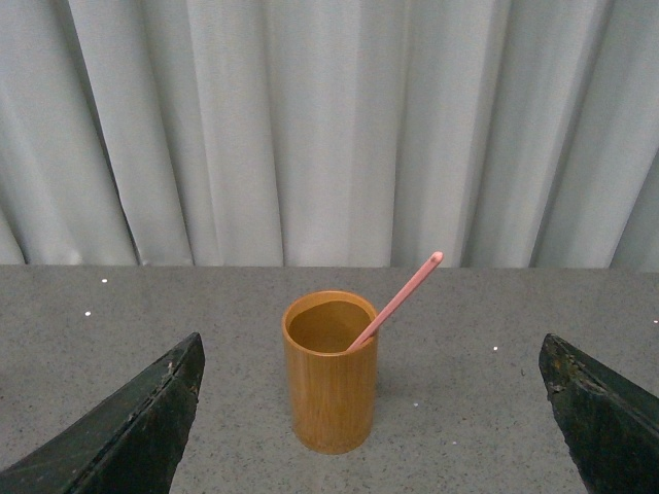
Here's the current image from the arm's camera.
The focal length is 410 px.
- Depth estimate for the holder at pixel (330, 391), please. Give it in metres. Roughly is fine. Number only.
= 0.33
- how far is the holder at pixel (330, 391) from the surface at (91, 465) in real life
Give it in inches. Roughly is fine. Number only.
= 11
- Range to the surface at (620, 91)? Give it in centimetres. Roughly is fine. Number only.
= 54
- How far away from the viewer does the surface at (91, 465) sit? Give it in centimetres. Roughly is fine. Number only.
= 6
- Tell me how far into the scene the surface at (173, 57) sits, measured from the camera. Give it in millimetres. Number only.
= 506
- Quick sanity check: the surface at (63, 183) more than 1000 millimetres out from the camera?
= no
